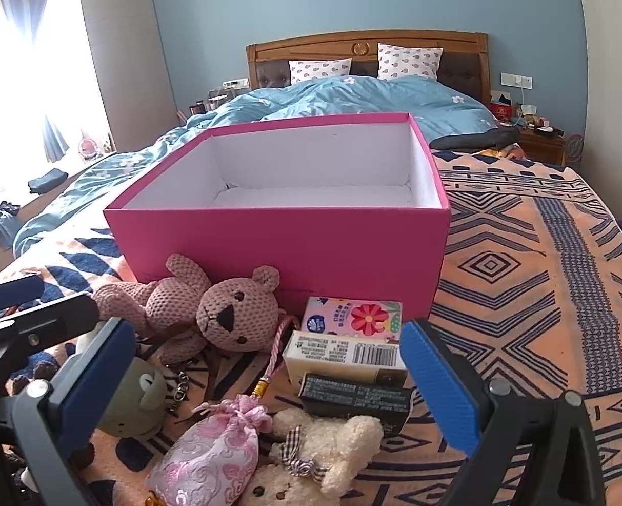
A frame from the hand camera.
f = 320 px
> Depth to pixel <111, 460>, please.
Approx. 15.7 cm
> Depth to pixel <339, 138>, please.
Approx. 40.0 cm
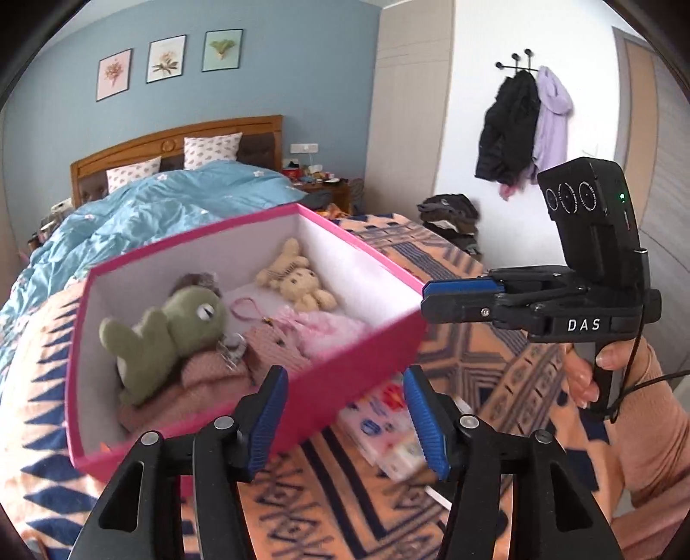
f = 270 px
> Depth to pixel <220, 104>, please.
Approx. 140.1 cm
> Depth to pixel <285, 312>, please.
Approx. 28.5 cm
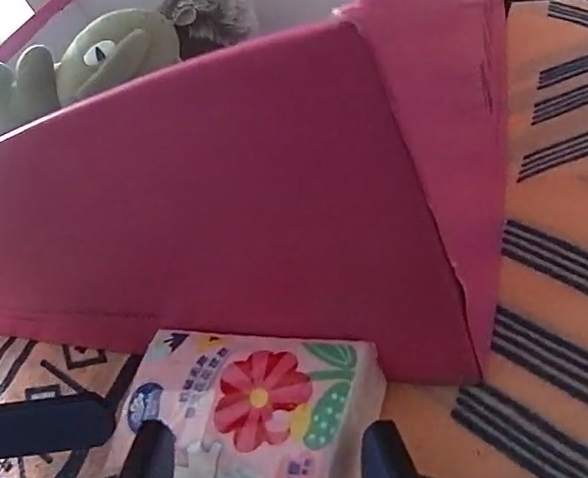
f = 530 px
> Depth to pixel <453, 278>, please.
Approx. 10.4 cm
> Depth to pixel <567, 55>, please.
Approx. 21.1 cm
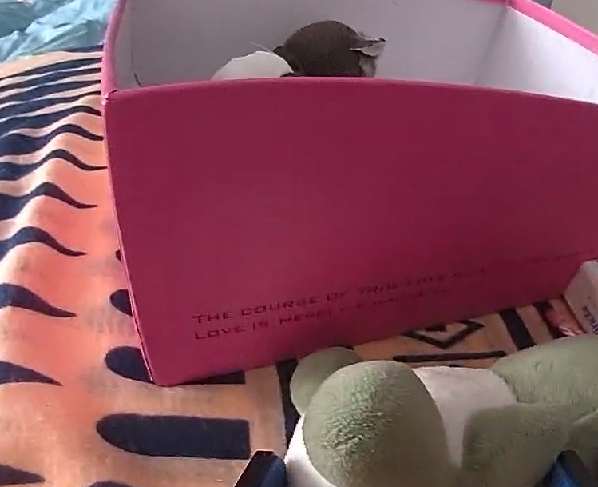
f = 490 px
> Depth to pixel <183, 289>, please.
Approx. 14.3 cm
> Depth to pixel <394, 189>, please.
Approx. 14.2 cm
